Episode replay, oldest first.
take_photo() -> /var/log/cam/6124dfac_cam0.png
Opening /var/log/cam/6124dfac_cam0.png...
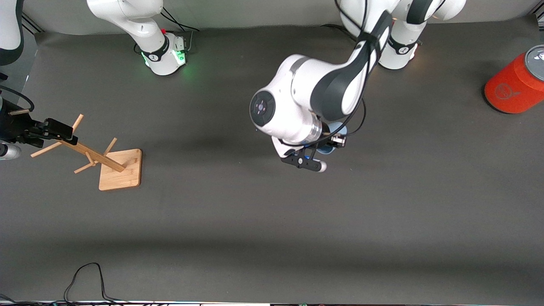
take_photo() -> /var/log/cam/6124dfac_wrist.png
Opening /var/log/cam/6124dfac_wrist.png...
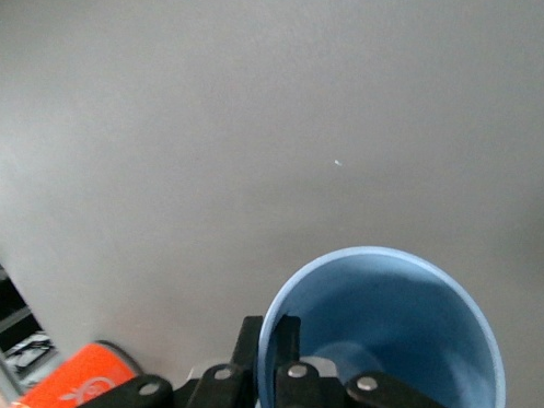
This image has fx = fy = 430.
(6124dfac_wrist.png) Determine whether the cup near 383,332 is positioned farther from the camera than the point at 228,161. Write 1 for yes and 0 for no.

0

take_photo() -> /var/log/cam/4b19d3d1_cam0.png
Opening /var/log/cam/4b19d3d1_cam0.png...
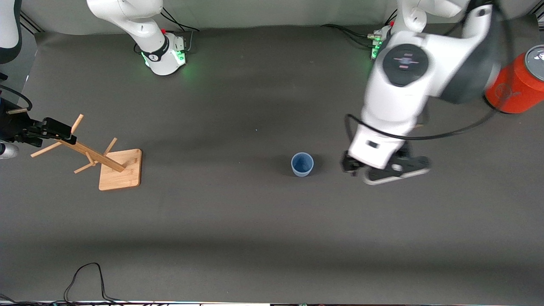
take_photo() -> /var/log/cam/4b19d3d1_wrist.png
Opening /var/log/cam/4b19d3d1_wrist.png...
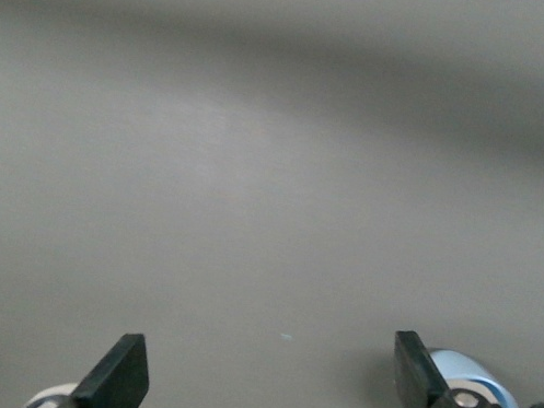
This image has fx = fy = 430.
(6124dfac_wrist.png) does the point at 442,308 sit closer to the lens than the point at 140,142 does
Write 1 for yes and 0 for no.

1

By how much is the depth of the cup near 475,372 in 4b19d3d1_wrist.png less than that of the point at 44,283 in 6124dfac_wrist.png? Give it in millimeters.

500

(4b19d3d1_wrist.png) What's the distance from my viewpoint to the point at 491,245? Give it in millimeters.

486

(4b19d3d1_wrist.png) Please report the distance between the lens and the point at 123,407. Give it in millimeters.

136

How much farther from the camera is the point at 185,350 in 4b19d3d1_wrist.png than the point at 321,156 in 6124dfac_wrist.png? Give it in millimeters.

106

